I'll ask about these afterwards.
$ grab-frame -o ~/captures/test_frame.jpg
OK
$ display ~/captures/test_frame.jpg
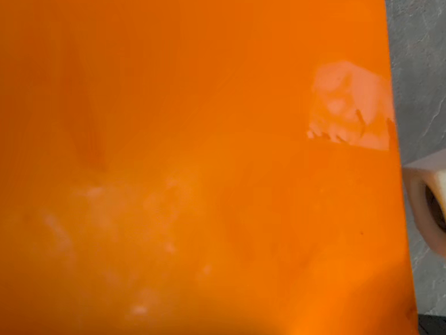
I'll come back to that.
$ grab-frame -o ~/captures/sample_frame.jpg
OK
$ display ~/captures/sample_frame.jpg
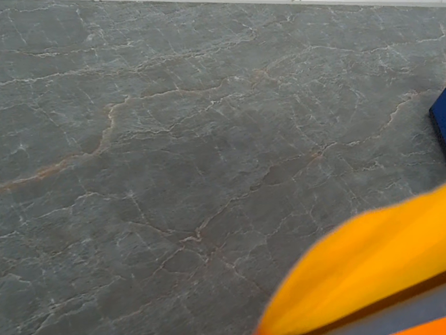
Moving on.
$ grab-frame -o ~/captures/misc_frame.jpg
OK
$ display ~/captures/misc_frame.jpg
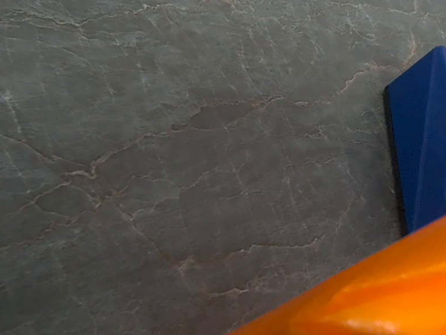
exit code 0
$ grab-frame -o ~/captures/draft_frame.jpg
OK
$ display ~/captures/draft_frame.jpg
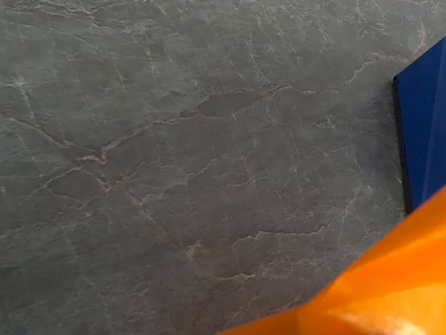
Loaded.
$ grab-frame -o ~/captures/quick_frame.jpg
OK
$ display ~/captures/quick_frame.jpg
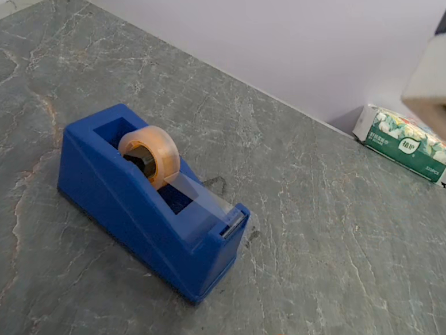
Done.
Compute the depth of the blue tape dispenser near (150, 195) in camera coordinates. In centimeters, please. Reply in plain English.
About 29.4 cm from the camera.

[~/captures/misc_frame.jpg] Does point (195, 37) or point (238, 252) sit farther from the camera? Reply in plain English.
It would be point (195, 37).

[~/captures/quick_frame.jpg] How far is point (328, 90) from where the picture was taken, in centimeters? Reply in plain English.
Somewhere near 62.8 cm.

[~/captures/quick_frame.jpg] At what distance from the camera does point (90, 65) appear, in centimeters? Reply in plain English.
Close to 48.6 cm.

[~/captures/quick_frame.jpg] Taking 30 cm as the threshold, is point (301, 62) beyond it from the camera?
yep

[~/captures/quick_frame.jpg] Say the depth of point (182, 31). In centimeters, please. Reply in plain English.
Roughly 63.8 cm.

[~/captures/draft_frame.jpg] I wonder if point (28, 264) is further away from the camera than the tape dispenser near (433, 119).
nope

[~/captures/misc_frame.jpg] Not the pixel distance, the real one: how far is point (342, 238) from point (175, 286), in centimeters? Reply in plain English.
I get 12.5 cm.

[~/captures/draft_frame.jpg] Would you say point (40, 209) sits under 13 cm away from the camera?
nope

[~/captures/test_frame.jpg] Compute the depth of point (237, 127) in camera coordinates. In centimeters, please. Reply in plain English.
I'd estimate 7.8 cm.

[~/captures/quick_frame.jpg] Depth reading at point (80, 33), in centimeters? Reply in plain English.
The camera is 52.5 cm from point (80, 33).

